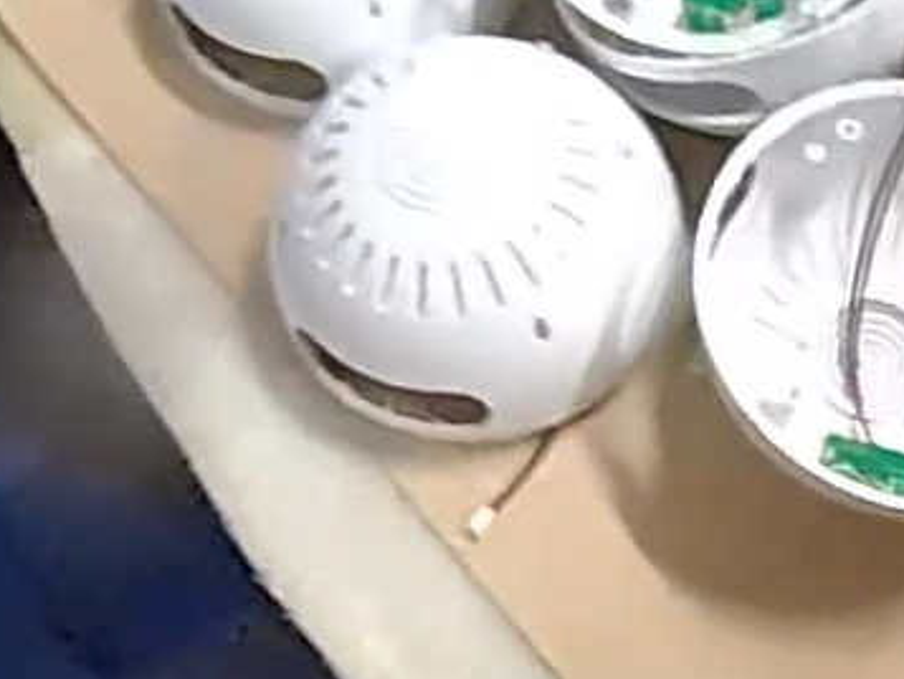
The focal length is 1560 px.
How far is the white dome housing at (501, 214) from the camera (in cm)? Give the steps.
Opposite edges: (266, 240), (686, 240)
Physical size: about 11.7 cm
Size in the image = 686 - 266 = 420 px
Depth = focal length * physical size / size in the image = 1560 * 11.7 / 420 = 43.5 cm
